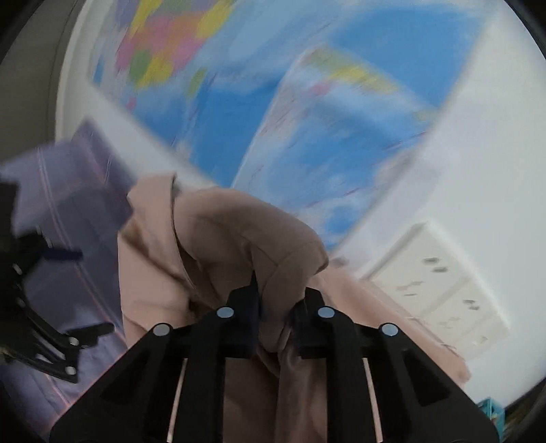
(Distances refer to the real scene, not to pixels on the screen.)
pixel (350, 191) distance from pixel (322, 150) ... 4.3 centimetres
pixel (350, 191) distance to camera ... 17.5 centimetres
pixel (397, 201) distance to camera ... 15.7 centimetres
